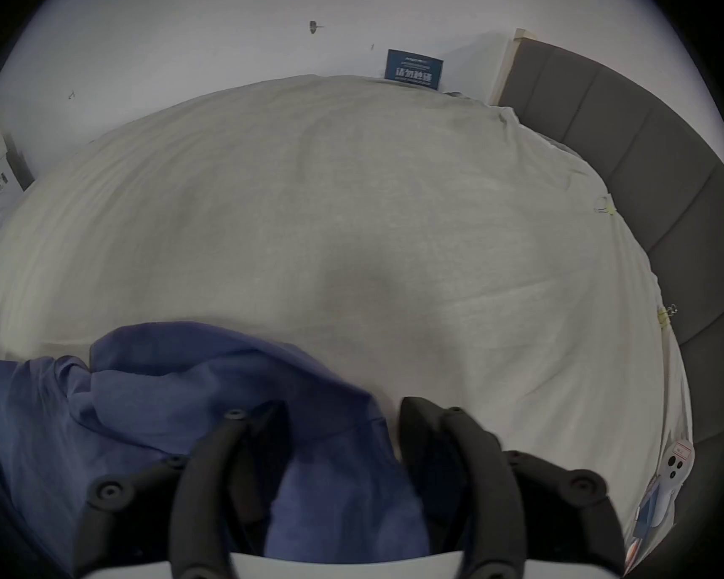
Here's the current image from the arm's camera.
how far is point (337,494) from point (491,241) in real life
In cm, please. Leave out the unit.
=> 20.2
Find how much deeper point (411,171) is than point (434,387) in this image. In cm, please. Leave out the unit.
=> 9.6
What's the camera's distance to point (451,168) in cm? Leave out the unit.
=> 22.6
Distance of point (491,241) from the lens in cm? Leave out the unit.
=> 17.5
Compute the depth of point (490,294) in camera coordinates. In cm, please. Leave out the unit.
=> 14.9
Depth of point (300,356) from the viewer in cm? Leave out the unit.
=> 12.3
